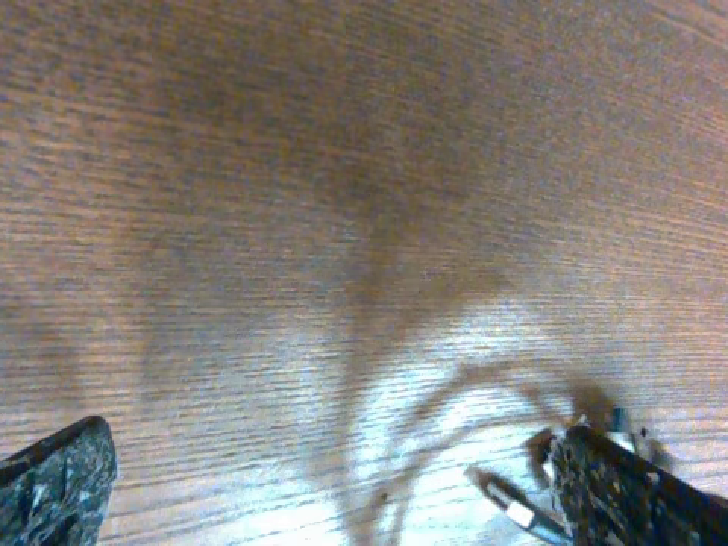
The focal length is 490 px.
the spot at x=179, y=196 depth estimate: 10.0 cm.
the spot at x=144, y=416 or the spot at x=696, y=514 in front: The spot at x=696, y=514.
nearer of the spot at x=343, y=293 and the spot at x=288, y=55: The spot at x=288, y=55.
which nearer the spot at x=59, y=291 or the spot at x=466, y=367: The spot at x=59, y=291.
the spot at x=343, y=293 → the spot at x=59, y=291 length: 6.2 cm.
